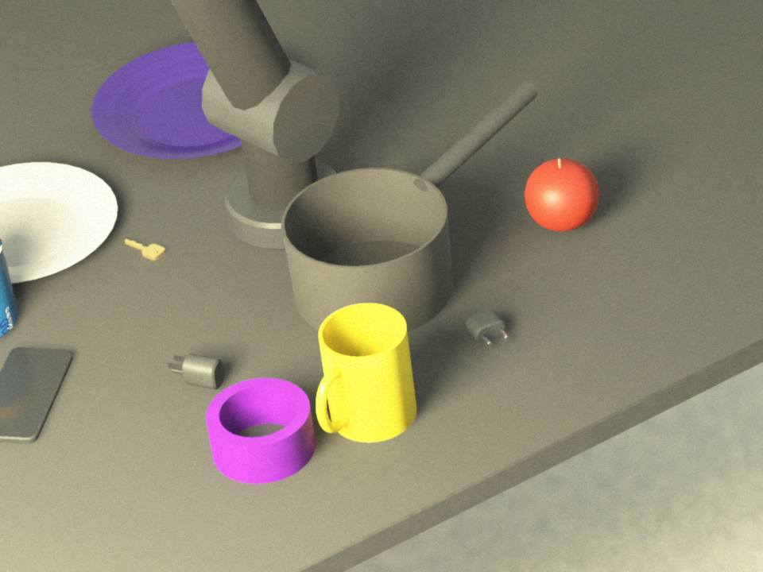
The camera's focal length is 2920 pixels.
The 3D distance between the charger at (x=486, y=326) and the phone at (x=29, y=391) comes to 0.5 m.
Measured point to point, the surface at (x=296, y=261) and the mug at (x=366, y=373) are 0.2 m apart.
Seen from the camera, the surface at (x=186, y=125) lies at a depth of 3.3 m.
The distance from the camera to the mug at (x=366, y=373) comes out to 2.8 m.
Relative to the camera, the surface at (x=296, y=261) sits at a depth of 2.9 m.
